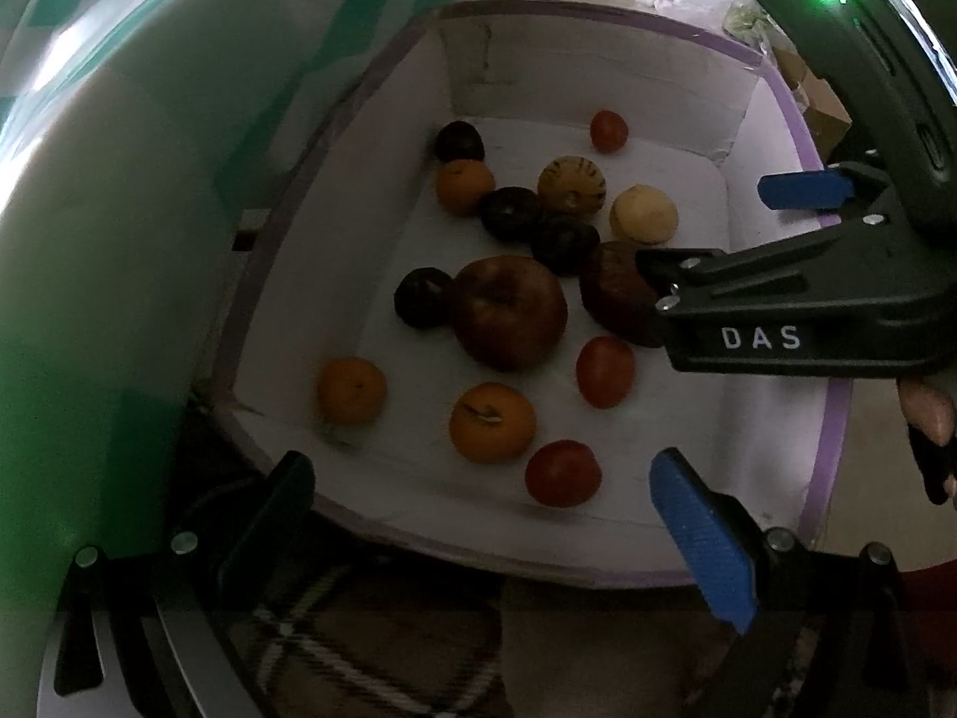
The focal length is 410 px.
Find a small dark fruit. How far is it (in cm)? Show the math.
Pixel: (420, 300)
Edges: (418, 328), (425, 267)
Span in pixels = sqrt((425 - 418)**2 + (328 - 267)**2) = 61 px
Real span ~ 3.8 cm
Depth = focal length * real span / span in pixels = 410 * 3.8 / 61 = 25.5 cm
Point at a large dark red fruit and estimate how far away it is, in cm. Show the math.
Pixel: (505, 302)
Edges: (449, 313), (567, 313)
Span in pixels = 567 - 449 = 118 px
Real span ~ 6.2 cm
Depth = focal length * real span / span in pixels = 410 * 6.2 / 118 = 21.5 cm
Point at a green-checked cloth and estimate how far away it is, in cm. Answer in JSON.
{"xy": [238, 58], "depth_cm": 7.5}
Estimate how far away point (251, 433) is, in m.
0.148
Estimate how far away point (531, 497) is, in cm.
21.7
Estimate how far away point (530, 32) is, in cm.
24.3
